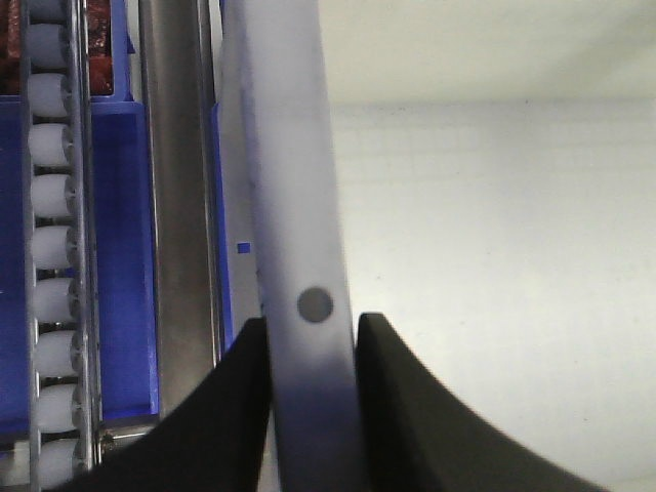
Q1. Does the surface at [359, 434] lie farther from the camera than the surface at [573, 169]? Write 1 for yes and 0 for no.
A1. 0

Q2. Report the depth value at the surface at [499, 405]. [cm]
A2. 33.2 centimeters.

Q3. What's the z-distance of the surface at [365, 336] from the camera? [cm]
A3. 10.6 centimeters.

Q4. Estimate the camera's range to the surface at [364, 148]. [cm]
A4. 33.3 centimeters.

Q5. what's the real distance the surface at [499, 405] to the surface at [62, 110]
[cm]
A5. 35.5 centimeters.

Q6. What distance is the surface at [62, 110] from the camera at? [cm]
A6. 35.5 centimeters.

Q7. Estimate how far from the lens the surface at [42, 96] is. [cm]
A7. 35.0 centimeters.

